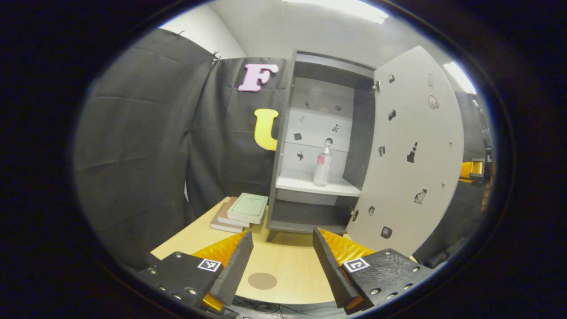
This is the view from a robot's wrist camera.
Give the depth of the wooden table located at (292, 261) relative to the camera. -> 45.2 cm
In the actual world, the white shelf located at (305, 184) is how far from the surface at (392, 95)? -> 50.4 cm
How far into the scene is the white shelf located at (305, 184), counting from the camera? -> 55.3 cm
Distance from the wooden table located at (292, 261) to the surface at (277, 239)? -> 16.7 cm
